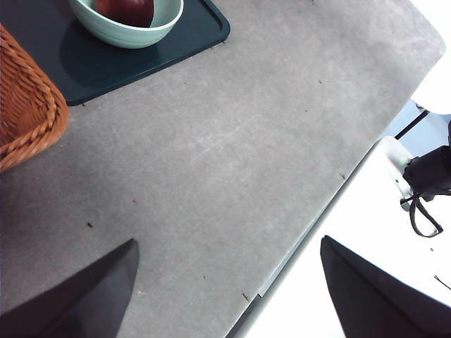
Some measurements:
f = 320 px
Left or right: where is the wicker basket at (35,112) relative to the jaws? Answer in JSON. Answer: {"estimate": "left"}
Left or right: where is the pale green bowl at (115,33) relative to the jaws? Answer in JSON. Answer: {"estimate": "left"}
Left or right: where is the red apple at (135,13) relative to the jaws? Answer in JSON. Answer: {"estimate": "left"}
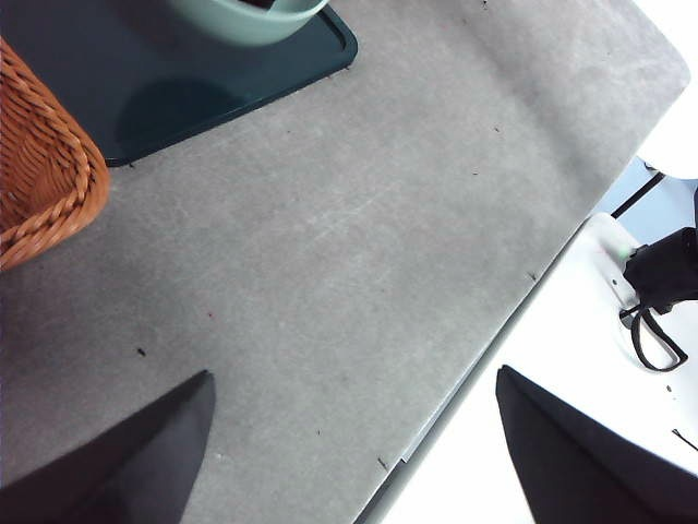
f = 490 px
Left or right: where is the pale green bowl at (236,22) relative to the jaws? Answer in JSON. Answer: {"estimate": "left"}
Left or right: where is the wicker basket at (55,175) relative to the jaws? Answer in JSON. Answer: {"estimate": "left"}
